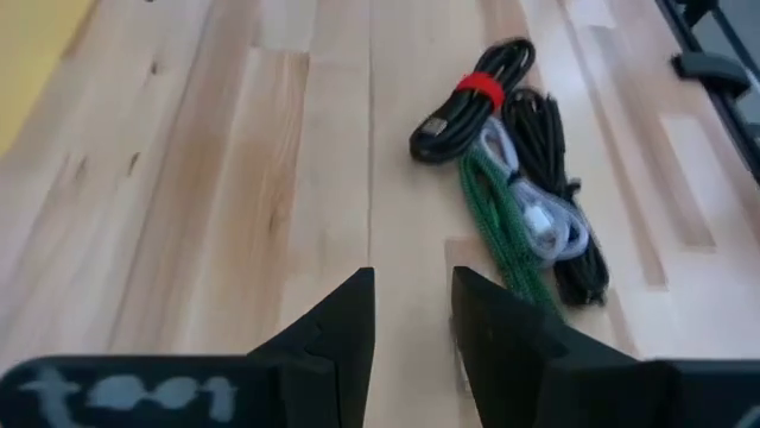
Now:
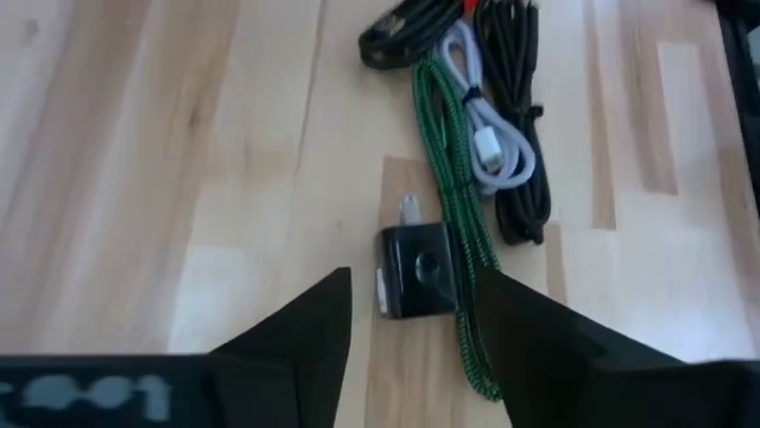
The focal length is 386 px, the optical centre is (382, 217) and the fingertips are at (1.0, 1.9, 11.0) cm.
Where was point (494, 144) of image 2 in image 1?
[544, 219]
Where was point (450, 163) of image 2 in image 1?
[506, 240]
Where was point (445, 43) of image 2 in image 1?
[482, 136]
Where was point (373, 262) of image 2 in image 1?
[452, 345]
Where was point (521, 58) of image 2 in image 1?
[551, 143]
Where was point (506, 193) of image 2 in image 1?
[564, 262]
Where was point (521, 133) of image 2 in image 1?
[566, 207]
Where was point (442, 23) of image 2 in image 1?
[478, 120]
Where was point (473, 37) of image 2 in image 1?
[504, 129]
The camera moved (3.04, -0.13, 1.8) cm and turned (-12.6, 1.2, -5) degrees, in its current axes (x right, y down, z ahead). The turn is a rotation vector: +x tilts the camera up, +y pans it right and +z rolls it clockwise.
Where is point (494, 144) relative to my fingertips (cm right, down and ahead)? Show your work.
Same point in image 1: (544, 219)
Lens distortion: small
With the camera's turn undone = (544, 219) rotated by (12.6, -1.2, 5) degrees = (541, 147)
Parallax in x = 541 - 494 = 47 px
Pixels from centre = 541 - 382 = 159 px
Depth = (focal length · move right - pixels from centre · move ahead) / parallax = (386 · 3.04 - 159 · 1.8) / 47 = (1173.44 - 286.2) / 47 = 887.24 / 47 = 18.9 cm
Right of the camera = (x - centre x) · depth / focal length = (494 - 382) · 18.9 / 386 = 5.5 cm
Down from the camera = (y - centre y) · depth / focal length = (144 - 217) · 18.9 / 386 = -3.6 cm
Offset = (right, down, depth) - fingertips = (5.5, -3.6, 18.9) - (1.0, 1.9, 11.0) = (4.5, -5.5, 7.9) cm
Between the fingers? no
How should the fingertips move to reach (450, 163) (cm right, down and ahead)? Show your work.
Same point in image 1: (506, 240)
Lens distortion: small
With the camera's turn undone = (506, 240) rotated by (12.6, -1.2, 5) degrees = (499, 165)
Parallax in x = 499 - 450 = 49 px
Pixels from centre = 499 - 382 = 117 px
Depth = (focal length · move right - pixels from centre · move ahead) / parallax = (386 · 3.04 - 117 · 1.8) / 49 = (1173.44 - 210.6) / 49 = 962.84 / 49 = 19.6 cm
Right of the camera = (x - centre x) · depth / focal length = (450 - 382) · 19.6 / 386 = 3.5 cm
Down from the camera = (y - centre y) · depth / focal length = (163 - 217) · 19.6 / 386 = -2.7 cm
Offset = (right, down, depth) - fingertips = (3.5, -2.7, 19.6) - (1.0, 1.9, 11.0) = (2.5, -4.6, 8.6) cm
Between the fingers? no
